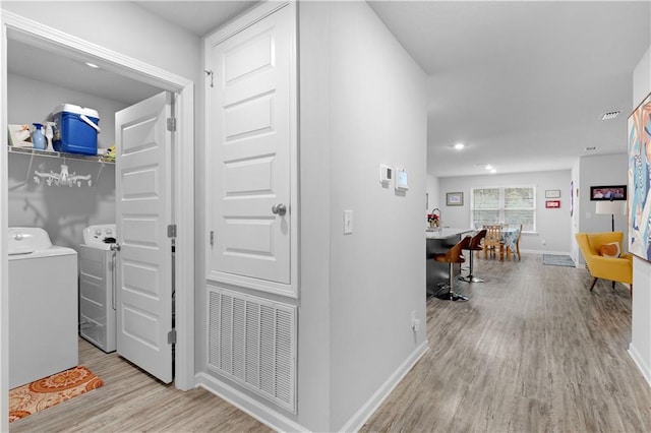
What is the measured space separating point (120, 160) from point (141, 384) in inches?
67.8

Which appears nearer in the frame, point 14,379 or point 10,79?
point 14,379

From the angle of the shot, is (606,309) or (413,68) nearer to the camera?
(413,68)

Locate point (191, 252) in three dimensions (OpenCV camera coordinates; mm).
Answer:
(-914, 247, 2248)

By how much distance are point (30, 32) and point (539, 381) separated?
3.68m

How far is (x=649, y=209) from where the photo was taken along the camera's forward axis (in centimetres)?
232

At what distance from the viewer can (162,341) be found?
2311 mm

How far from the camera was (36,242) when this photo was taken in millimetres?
2840

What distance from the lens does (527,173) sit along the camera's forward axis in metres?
9.80

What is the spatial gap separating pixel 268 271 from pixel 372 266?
0.64m

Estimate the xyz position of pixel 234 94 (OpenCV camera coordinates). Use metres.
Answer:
(-0.57, -0.77, 2.07)

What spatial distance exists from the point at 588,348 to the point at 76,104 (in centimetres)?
539

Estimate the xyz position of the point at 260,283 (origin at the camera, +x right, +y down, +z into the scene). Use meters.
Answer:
(-0.38, 0.39, 1.93)

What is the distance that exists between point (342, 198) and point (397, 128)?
2.94 ft

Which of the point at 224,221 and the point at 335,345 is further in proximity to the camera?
the point at 224,221

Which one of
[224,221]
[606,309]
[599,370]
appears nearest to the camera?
[224,221]

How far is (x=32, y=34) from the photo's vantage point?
156 centimetres

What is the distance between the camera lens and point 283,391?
6.00 feet

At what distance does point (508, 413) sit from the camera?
6.61 feet

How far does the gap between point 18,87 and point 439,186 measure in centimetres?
1058

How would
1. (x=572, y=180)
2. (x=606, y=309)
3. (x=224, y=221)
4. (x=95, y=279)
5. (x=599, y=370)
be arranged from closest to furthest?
(x=224, y=221) < (x=599, y=370) < (x=95, y=279) < (x=606, y=309) < (x=572, y=180)

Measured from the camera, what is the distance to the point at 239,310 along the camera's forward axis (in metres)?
2.05

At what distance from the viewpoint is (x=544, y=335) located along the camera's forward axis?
3244 millimetres
